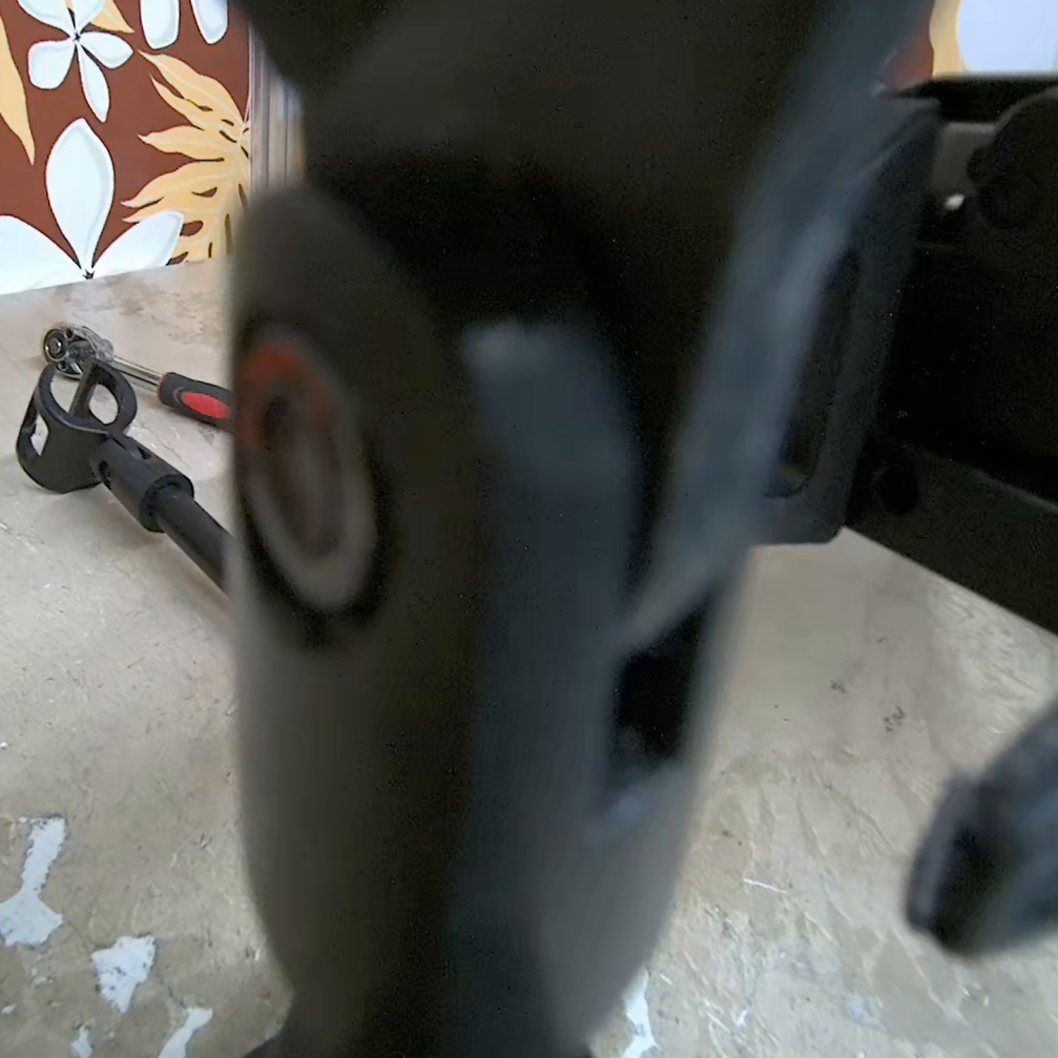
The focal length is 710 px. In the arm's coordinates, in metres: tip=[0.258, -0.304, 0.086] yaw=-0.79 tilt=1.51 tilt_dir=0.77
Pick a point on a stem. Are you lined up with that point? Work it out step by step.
Stem: pixel (193, 530)
Going straight down, the gripper lands: below the picture
Error right in the picture ~ -0.082 m
Error up in the picture ~ 0.170 m
Picture right, in the arm's axes = (cos(yaw), sin(yaw)) = (cos(-0.79), sin(-0.79)) = (0.704, -0.710)
Picture up, in the arm's axes = (-sin(yaw), cos(yaw)) = (0.710, 0.704)
Move = error right * picture right + error up * picture up = -0.082 * (0.704, -0.710) + 0.170 * (0.710, 0.704) = (0.063, 0.178) m
Goal = tip + move = (0.258, -0.304) + (0.063, 0.178) = (0.321, -0.126) m
Length of the move = sqrt(0.063**2 + 0.178**2) = 0.189 m
Lined up (within 0.02 m)? 0.189 >= 0.02, so no
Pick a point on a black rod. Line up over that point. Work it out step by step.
Black rod: pixel (132, 468)
Going straight down, the gripper lands: below the picture
Error right in the picture ~ -0.112 m
Error up in the picture ~ 0.193 m
Picture right, in the arm's axes = (cos(yaw), sin(yaw)) = (cos(-0.79), sin(-0.79)) = (0.704, -0.710)
Picture up, in the arm's axes = (-sin(yaw), cos(yaw)) = (0.710, 0.704)
Move = error right * picture right + error up * picture up = -0.112 * (0.704, -0.710) + 0.193 * (0.710, 0.704) = (0.058, 0.215) m
Goal = tip + move = (0.258, -0.304) + (0.058, 0.215) = (0.316, -0.089) m
Length of the move = sqrt(0.058**2 + 0.215**2) = 0.223 m
Already lined up (within 0.02 m)? 0.223 >= 0.02, so no
